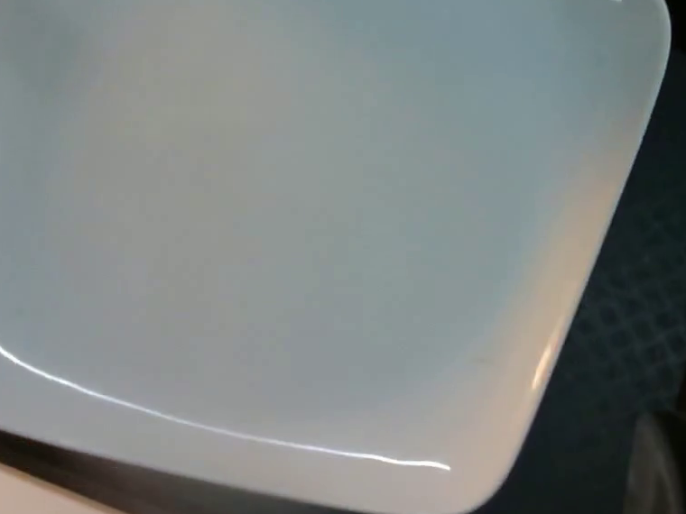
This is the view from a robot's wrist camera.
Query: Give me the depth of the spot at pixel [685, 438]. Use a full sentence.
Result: The spot at pixel [685, 438] is at a depth of 3.8 inches.
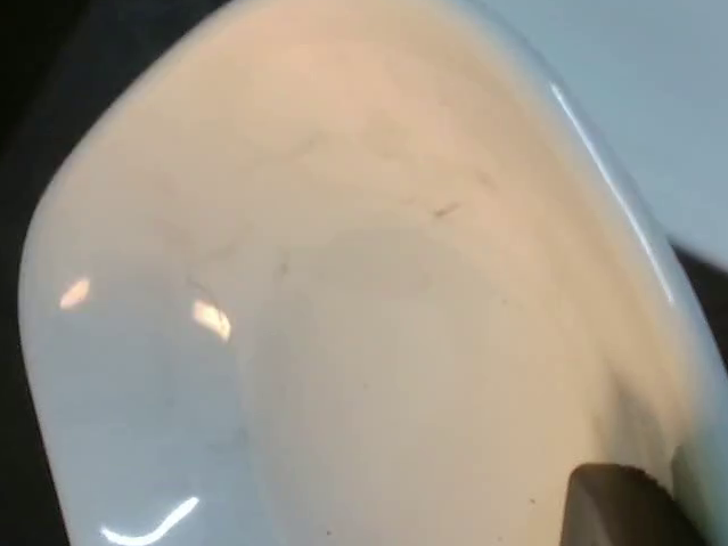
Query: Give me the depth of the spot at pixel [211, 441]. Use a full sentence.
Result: The spot at pixel [211, 441] is at a depth of 6.0 inches.
